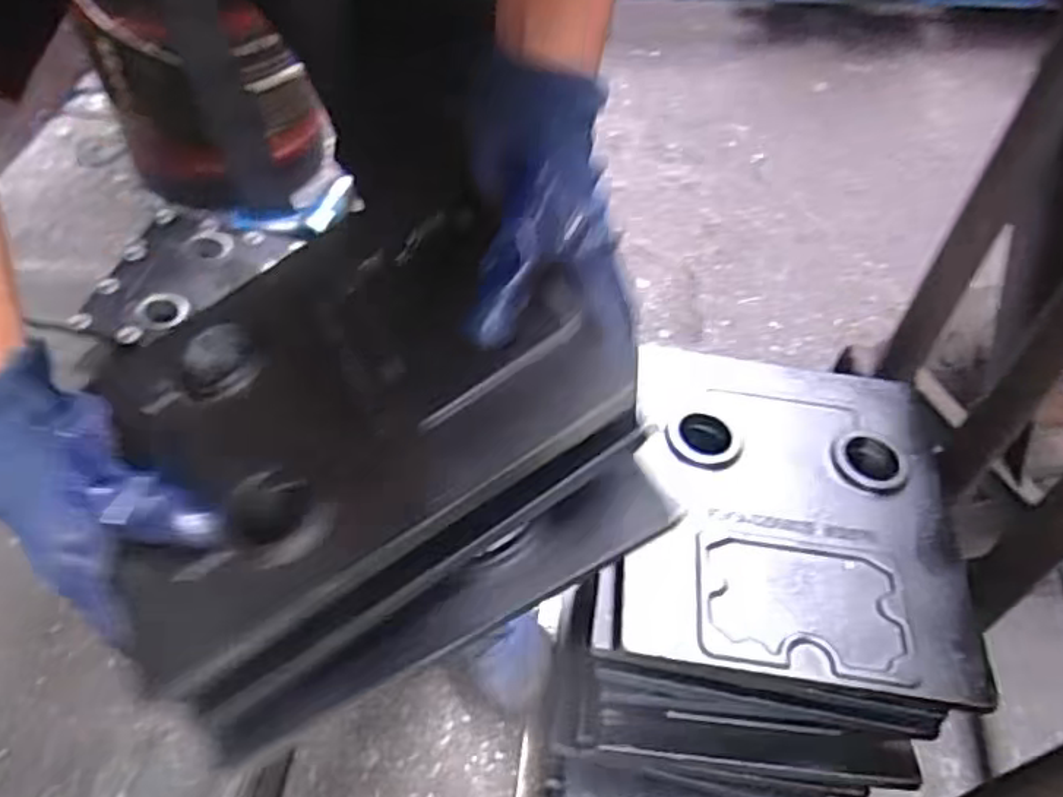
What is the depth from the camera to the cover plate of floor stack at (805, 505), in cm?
54.7
